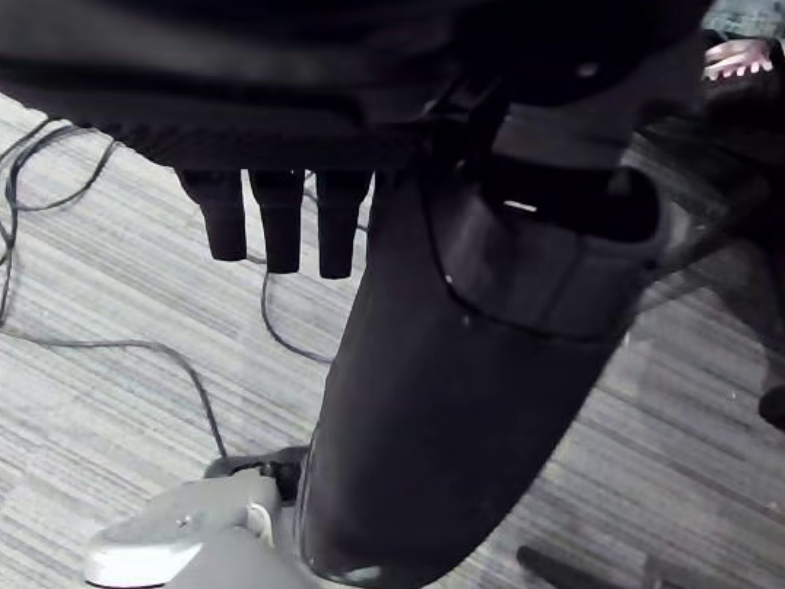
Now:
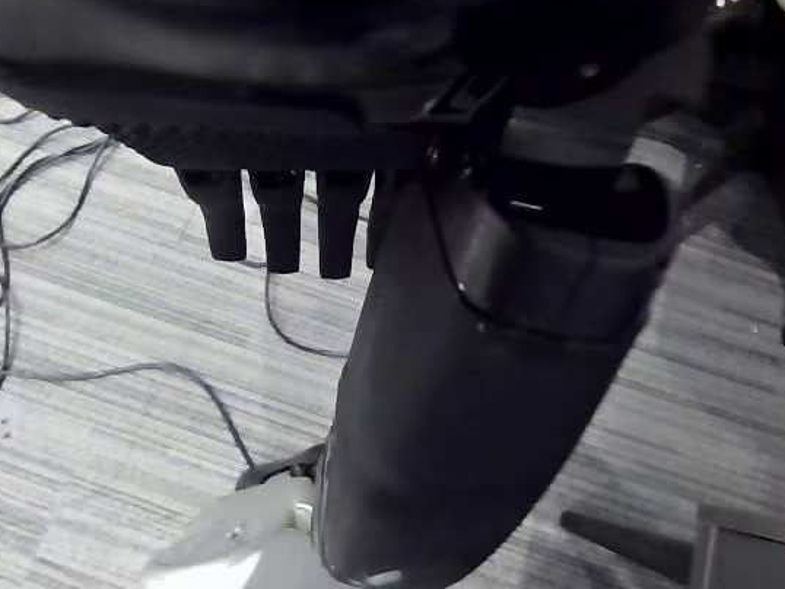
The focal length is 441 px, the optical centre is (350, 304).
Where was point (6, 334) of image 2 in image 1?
[4, 292]
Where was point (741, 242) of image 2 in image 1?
[732, 308]
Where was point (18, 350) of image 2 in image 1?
[13, 309]
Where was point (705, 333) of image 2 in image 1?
[684, 391]
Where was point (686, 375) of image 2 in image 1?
[660, 430]
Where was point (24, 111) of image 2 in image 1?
hidden
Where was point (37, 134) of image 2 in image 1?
hidden
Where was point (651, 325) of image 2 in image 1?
[633, 376]
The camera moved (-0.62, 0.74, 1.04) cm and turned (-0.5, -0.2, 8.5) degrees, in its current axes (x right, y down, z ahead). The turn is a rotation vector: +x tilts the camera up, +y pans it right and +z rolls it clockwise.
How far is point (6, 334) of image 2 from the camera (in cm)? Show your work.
Same point in image 1: (4, 292)
Lens distortion: small
Corrected for the turn = (4, 292) rotated by (0.5, 0.2, -8.5) degrees = (8, 339)
Parallax in y = 339 − 334 = 5 px, too small to triangulate
Depth ≈ 57.2 cm
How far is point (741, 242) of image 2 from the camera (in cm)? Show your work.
Same point in image 1: (732, 308)
Lens distortion: small
Corrected for the turn = (732, 308) rotated by (0.5, 0.2, -8.5) degrees = (731, 247)
Parallax in x = 731 − 741 = -10 px
Pixels from centre = 731 − 350 = 381 px
Depth = (focal length × move right − pixels from centre × move ahead) ÷ parallax = (441 × (-0.62) − 381 × 1.04) ÷ (-10) = (-273.42 − 396.24) ÷ (-10) = -669.66 ÷ (-10) = 67.0 cm
